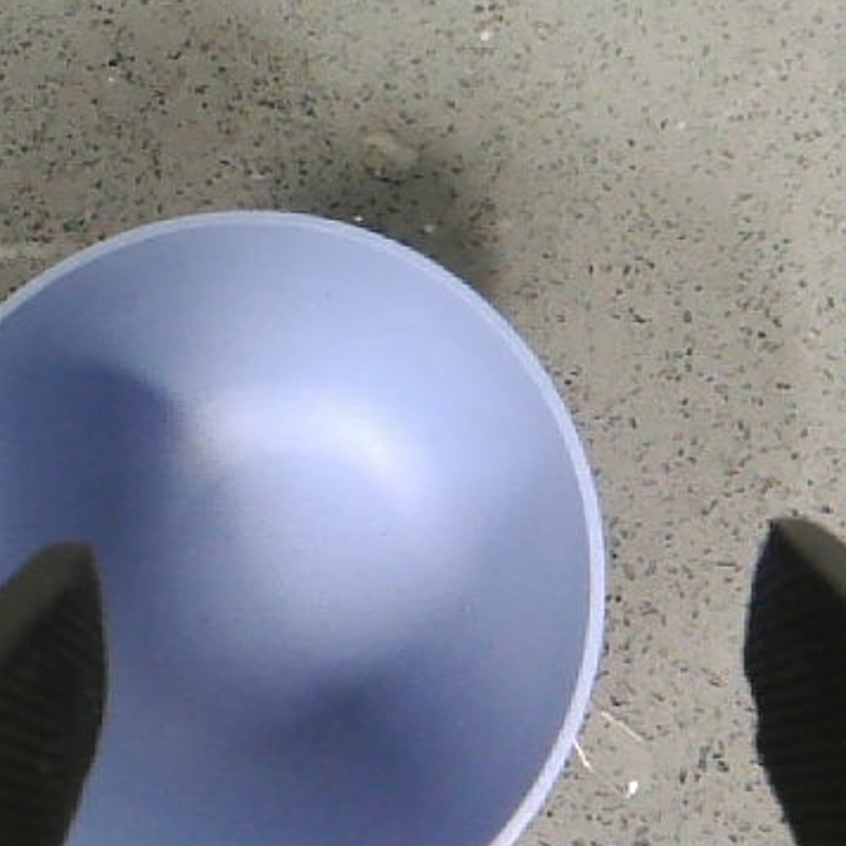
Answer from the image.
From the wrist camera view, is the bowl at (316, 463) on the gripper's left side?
Yep
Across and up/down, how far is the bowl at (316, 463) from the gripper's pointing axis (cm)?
Left 2.9cm, then down 7.3cm
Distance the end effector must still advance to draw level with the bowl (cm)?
16.7cm
